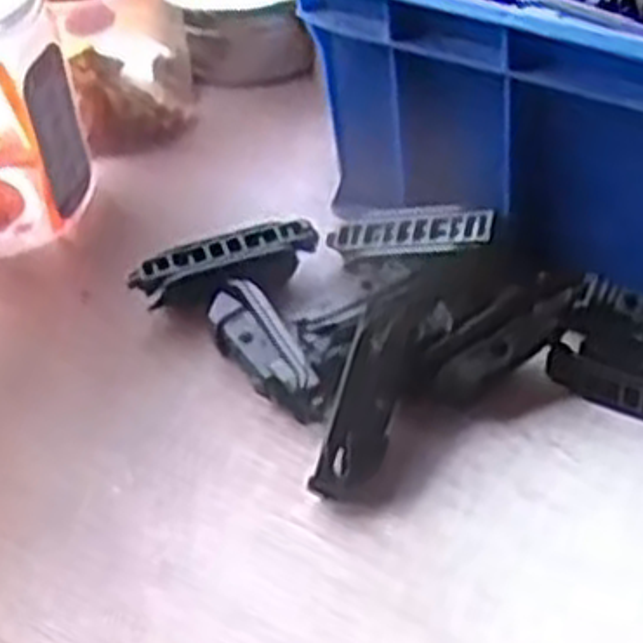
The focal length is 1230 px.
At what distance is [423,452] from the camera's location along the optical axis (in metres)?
0.459

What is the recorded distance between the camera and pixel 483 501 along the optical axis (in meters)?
0.441

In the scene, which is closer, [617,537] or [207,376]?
[617,537]

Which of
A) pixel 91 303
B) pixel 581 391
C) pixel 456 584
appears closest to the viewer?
pixel 456 584

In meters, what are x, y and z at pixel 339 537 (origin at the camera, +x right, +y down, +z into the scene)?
(0.006, 0.077, 0.434)

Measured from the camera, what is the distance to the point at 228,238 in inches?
20.36

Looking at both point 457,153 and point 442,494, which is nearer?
point 442,494

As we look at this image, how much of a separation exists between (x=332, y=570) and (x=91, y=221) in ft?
0.754

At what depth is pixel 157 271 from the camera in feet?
1.668

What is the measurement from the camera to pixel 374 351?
1.509 ft

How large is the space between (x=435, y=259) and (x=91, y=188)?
17.5 cm

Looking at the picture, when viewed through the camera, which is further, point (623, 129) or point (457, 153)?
point (457, 153)

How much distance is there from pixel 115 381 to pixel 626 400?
20.4 cm

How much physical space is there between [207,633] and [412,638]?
0.226ft

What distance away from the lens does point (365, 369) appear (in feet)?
1.497

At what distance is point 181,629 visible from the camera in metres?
0.413

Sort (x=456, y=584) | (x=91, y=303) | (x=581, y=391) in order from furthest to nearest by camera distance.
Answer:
1. (x=91, y=303)
2. (x=581, y=391)
3. (x=456, y=584)

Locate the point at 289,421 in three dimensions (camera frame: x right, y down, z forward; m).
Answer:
(-0.012, 0.038, 0.470)

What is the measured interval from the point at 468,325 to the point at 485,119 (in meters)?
0.079

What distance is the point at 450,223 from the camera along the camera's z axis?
1.673 ft

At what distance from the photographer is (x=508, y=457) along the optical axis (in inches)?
17.94

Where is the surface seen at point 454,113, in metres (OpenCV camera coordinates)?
(0.051, -0.080, 0.482)

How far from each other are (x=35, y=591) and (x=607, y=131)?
264 millimetres
